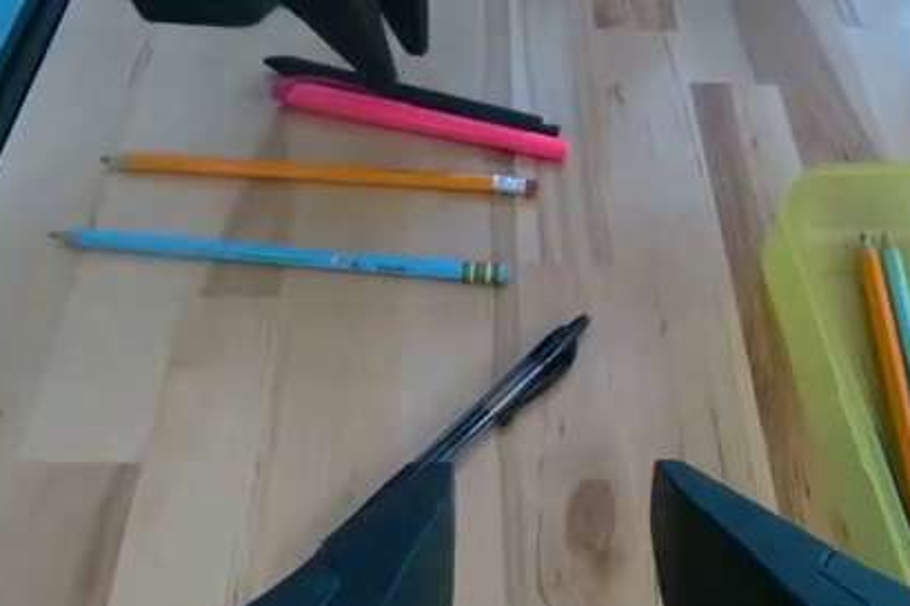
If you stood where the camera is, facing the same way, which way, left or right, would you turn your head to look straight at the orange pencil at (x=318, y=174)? Left
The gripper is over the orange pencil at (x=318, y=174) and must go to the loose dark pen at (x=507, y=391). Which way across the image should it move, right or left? Right
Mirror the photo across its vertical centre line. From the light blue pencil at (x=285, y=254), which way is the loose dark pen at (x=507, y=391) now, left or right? Left
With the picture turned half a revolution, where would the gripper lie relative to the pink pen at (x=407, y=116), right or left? Left
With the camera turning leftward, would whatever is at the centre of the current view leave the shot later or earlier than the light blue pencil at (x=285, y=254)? Earlier
